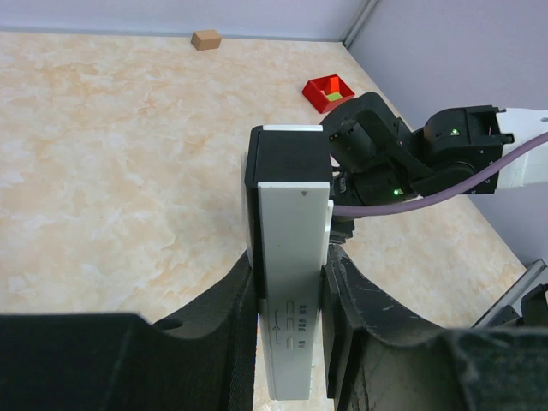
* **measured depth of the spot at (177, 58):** 66.6 cm
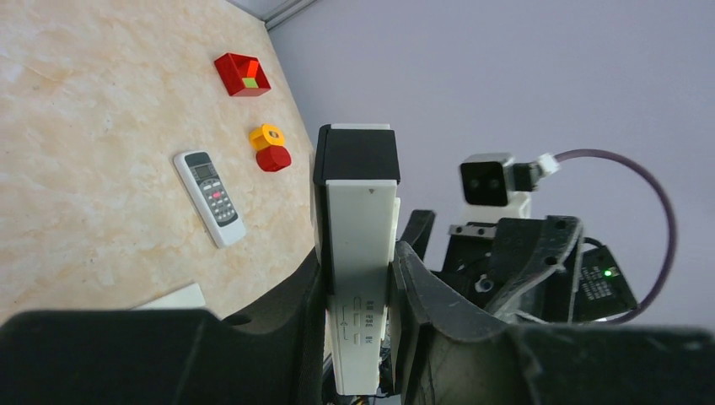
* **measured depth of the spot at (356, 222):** 10.1 cm
